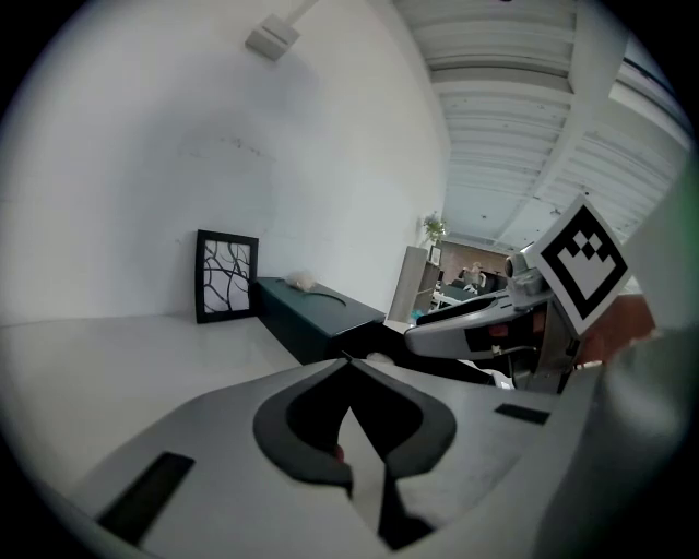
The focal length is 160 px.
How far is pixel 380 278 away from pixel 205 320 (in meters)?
0.69

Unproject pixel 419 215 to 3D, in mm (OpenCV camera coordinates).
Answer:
(489, -437, 1028)

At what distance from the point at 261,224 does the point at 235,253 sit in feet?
0.26

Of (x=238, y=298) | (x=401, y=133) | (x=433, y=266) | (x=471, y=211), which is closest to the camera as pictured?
(x=238, y=298)

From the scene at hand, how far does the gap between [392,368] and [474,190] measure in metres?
3.57

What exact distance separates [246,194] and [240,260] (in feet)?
0.40

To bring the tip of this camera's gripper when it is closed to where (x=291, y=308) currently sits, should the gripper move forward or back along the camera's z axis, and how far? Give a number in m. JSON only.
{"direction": "forward", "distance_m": 0.114}

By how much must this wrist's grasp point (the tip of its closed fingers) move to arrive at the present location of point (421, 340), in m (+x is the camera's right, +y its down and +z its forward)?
(0.054, -0.002, 0.018)

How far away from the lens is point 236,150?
0.21 m

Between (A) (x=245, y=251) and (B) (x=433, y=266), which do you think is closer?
(A) (x=245, y=251)

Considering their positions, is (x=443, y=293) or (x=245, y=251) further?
(x=443, y=293)

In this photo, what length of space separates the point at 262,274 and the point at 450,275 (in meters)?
5.97

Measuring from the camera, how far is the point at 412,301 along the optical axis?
95.9 cm

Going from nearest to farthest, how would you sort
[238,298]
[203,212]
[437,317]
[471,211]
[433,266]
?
1. [437,317]
2. [203,212]
3. [238,298]
4. [433,266]
5. [471,211]

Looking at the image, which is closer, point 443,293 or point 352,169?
point 352,169

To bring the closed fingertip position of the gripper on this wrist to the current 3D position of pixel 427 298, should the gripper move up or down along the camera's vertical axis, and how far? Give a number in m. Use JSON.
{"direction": "down", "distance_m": 0.126}

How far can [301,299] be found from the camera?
0.873 feet

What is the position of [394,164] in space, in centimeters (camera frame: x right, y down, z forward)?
(20.5, -50.5, 62.0)

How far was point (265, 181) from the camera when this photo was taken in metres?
0.28

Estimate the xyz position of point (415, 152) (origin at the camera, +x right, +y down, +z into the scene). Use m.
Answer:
(0.382, -0.722, 0.757)

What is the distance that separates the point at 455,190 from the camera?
8.400 ft

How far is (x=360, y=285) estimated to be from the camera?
0.66 metres

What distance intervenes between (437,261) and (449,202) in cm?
247.0

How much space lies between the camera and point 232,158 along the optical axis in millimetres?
214

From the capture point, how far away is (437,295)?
130.44 inches

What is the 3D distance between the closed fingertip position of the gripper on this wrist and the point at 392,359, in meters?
0.20

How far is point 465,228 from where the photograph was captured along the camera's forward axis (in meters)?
3.93
